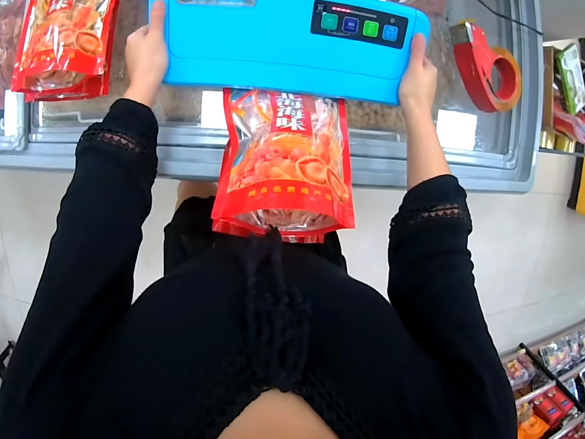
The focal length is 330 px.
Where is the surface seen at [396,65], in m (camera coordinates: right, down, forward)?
(0.146, -0.202, 0.394)

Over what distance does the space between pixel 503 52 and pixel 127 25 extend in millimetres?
701

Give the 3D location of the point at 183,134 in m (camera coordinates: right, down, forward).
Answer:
(-0.165, -0.128, 0.467)

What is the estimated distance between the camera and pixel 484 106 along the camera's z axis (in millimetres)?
487

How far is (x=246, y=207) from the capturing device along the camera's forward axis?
1.106 ft

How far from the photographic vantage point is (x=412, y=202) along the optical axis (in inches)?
15.22

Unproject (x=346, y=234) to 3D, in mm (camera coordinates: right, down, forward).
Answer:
(359, 106, 2174)

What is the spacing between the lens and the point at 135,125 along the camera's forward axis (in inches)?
12.77

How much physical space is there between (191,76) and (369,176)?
30.3cm

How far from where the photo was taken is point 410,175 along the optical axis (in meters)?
0.412

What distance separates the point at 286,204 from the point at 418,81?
9.66 inches

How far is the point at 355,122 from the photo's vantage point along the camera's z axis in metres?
0.644

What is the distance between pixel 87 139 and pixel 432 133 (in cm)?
42.1

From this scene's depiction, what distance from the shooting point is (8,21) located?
1.345 feet

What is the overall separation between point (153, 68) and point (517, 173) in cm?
68.1

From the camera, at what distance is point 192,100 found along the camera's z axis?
56.2cm

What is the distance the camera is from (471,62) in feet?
1.442

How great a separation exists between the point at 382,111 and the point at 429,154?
0.277 meters
